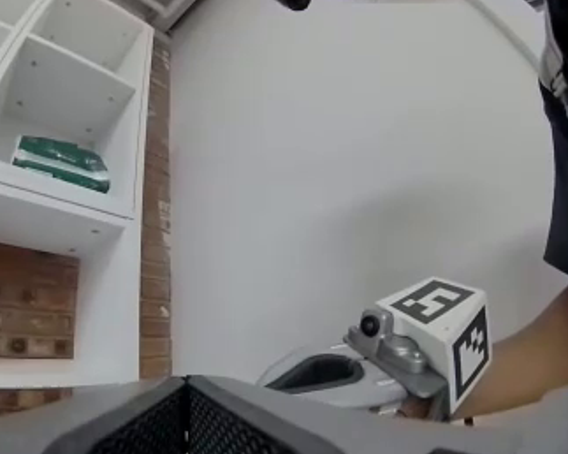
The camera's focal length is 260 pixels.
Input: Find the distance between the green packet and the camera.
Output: The depth is 32.2 cm.
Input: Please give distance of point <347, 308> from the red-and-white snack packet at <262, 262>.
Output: I can't answer that: there isn't a red-and-white snack packet in the photo.
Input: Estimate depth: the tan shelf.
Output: I can't see the tan shelf here.
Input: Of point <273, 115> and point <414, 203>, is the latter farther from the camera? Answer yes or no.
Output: no
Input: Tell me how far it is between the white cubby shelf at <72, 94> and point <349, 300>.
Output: Roughly 76.8 cm in a straight line.
